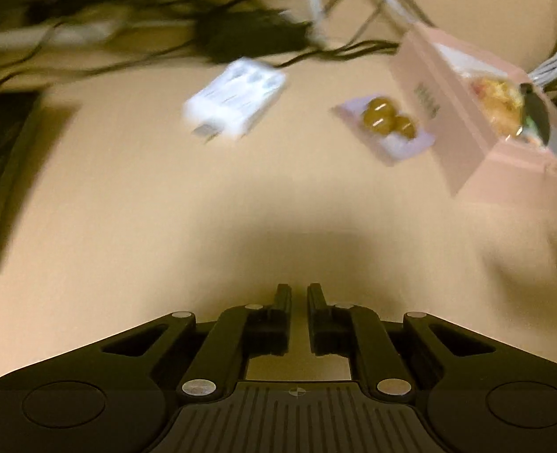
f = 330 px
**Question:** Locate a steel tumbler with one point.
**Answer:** No steel tumbler in view.

